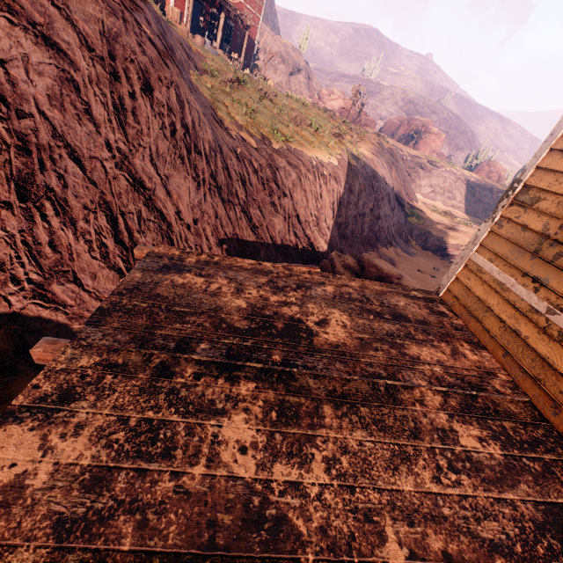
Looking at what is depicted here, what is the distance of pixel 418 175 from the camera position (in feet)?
135

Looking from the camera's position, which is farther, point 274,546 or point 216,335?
point 216,335

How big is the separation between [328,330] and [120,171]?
25.2 feet

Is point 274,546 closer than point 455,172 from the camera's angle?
Yes

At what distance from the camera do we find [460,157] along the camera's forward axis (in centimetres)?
6631

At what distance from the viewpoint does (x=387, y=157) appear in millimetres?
26578

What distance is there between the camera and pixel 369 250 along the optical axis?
18.3 meters

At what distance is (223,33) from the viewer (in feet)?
76.6

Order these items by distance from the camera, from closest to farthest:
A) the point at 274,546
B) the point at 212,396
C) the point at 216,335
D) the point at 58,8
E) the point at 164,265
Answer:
the point at 274,546
the point at 212,396
the point at 216,335
the point at 164,265
the point at 58,8

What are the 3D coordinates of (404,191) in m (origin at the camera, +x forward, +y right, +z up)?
(27.38, 11.93, 8.77)

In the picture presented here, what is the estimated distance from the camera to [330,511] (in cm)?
169

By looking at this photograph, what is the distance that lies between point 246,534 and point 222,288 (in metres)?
2.37

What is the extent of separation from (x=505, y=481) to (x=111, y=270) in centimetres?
848

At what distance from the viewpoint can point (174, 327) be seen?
8.91 ft

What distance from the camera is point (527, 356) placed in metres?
3.02

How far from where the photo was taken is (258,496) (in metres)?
1.68

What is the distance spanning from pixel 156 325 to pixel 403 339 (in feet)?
8.85

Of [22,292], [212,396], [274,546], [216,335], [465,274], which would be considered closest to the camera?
[274,546]

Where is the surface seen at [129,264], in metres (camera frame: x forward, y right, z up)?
(7.88, -4.25, 0.48)

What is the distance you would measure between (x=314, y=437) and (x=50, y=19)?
1069 centimetres

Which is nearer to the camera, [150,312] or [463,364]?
[150,312]

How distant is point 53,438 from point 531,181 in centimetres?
530

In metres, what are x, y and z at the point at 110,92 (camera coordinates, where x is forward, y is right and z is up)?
(7.58, -4.61, 5.08)
